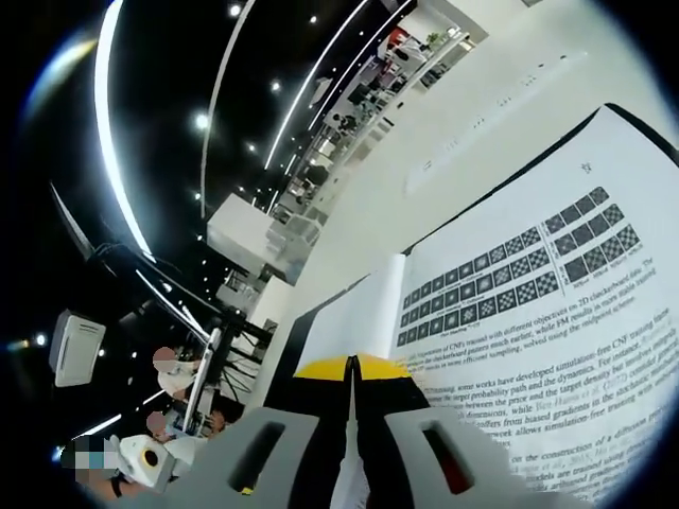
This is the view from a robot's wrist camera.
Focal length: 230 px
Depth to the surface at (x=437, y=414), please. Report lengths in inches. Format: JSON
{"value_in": 2.1}
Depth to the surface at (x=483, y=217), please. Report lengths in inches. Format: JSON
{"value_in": 4.7}
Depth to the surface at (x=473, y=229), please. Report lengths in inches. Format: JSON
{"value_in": 4.8}
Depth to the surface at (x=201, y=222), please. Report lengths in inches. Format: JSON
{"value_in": 151.1}
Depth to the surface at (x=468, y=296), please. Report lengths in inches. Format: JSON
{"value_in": 4.0}
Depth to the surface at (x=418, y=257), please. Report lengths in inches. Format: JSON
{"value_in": 6.5}
